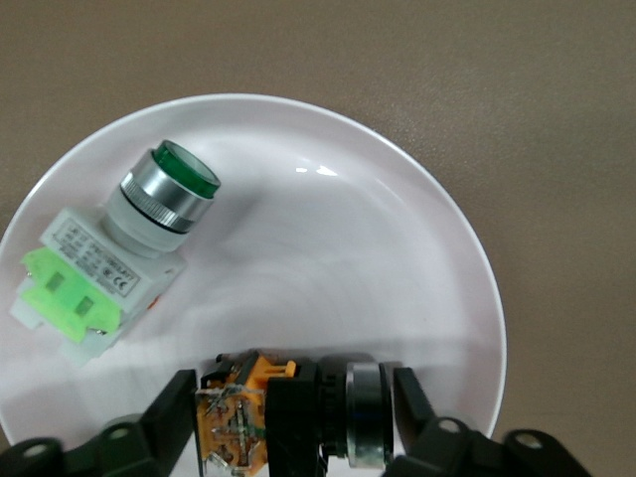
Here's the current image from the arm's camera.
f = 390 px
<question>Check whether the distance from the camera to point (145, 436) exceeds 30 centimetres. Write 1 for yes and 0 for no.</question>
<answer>0</answer>
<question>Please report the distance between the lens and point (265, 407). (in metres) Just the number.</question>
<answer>0.127</answer>
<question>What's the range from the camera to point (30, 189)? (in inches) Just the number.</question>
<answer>5.8</answer>
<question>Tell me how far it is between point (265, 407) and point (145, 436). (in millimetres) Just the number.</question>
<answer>37</answer>
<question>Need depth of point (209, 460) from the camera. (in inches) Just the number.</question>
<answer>5.1</answer>
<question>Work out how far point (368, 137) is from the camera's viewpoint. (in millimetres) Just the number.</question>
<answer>126</answer>
